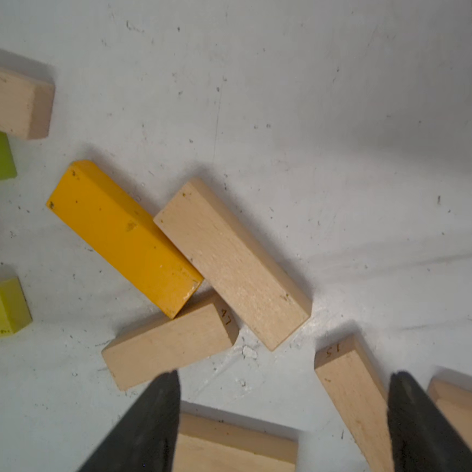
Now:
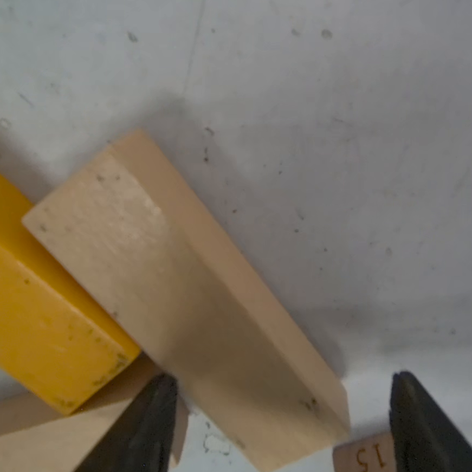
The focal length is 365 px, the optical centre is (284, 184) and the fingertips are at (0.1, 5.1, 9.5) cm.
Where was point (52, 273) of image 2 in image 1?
[165, 242]
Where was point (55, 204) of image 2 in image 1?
[166, 209]
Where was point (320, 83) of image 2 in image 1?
[269, 146]
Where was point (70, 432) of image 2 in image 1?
[177, 326]
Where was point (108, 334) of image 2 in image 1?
[189, 271]
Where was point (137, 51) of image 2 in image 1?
[193, 146]
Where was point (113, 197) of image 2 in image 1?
[190, 203]
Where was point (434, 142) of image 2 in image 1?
[328, 164]
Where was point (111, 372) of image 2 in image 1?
[190, 292]
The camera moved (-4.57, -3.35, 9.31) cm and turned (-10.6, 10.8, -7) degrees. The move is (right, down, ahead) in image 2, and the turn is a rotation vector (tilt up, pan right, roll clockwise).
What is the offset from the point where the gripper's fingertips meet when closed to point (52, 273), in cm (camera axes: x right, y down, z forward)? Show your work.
Same point in image 1: (165, 242)
Lens distortion: small
Without the rotation = (165, 242) rotated by (10.6, -10.8, 7) degrees = (82, 156)
Disparity in y = 156 − 273 = -117 px
Pixels from centre = 156 − 184 = -28 px
Depth = (focal length × move down − pixels from centre × move ahead) ÷ disparity = (365 × (-3.35) − (-28) × 9.31) ÷ (-117) = (-1222.75 − (-260.68)) ÷ (-117) = -962.07 ÷ (-117) = 8.2 cm
Right of the camera = (x − centre x) × depth ÷ focal length = (52 − 284) × 8.2 ÷ 365 = -5.2 cm
Down from the camera = (y − centre y) × depth ÷ focal length = (273 − 184) × 8.2 ÷ 365 = 2.0 cm
From the fingertips = (right, down, depth) − fingertips = (-5.2, 2.0, 8.2) − (0.1, 5.1, 9.5) = (-5.3, -3.1, -1.3) cm
Between the fingers? no
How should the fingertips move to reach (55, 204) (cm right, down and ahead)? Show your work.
Same point in image 1: (166, 209)
Lens distortion: small
Without the rotation = (166, 209) rotated by (10.6, -10.8, 7) degrees = (84, 120)
Disparity in y = 120 − 204 = -84 px
Pixels from centre = 120 − 184 = -64 px
Depth = (focal length × move down − pixels from centre × move ahead) ÷ disparity = (365 × (-3.35) − (-64) × 9.31) ÷ (-84) = (-1222.75 − (-595.84)) ÷ (-84) = -626.91 ÷ (-84) = 7.5 cm
Right of the camera = (x − centre x) × depth ÷ focal length = (55 − 284) × 7.5 ÷ 365 = -4.7 cm
Down from the camera = (y − centre y) × depth ÷ focal length = (204 − 184) × 7.5 ÷ 365 = 0.4 cm
From the fingertips = (right, down, depth) − fingertips = (-4.7, 0.4, 7.5) − (0.1, 5.1, 9.5) = (-4.8, -4.7, -2.0) cm
Between the fingers? no
